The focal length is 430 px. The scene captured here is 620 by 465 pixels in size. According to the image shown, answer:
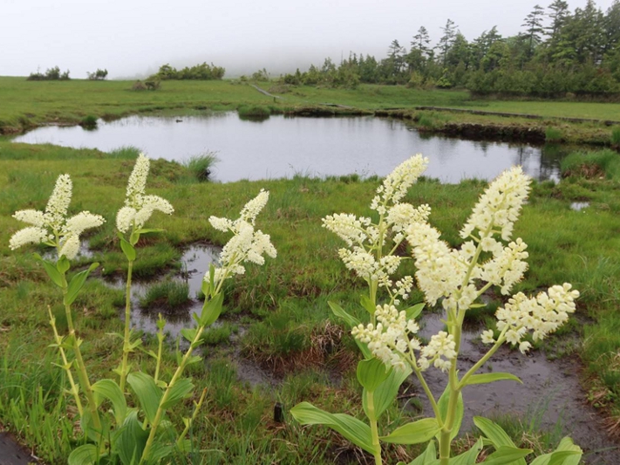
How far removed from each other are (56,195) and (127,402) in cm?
231

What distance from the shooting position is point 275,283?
271 inches

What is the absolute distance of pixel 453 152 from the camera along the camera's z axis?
2535cm

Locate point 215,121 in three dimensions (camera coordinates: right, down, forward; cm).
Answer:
(-912, -1072, 4153)

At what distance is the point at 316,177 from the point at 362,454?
11.9m

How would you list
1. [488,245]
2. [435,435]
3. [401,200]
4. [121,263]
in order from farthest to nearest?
[401,200]
[121,263]
[435,435]
[488,245]

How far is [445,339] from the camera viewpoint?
5.29 feet

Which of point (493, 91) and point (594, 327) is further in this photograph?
point (493, 91)

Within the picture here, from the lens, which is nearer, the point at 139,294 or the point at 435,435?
the point at 435,435

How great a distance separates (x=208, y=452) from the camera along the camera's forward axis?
3.05 metres

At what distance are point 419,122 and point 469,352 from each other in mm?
37043

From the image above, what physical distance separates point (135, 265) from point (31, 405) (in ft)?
15.4

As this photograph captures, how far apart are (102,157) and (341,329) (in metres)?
16.2

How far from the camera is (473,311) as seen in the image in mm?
6426

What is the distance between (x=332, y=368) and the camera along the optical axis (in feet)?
17.1

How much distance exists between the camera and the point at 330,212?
10.6 metres

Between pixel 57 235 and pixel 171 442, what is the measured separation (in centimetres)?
156

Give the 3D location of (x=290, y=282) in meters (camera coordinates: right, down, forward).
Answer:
(-0.31, 0.81, 7.01)

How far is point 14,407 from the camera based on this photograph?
8.50 ft

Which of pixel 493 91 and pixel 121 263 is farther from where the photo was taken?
pixel 493 91

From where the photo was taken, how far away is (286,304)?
20.6ft

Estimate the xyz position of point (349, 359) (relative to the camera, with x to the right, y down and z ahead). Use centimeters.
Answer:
(48, 156, 529)

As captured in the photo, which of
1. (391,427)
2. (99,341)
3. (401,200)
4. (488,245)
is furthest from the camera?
(401,200)
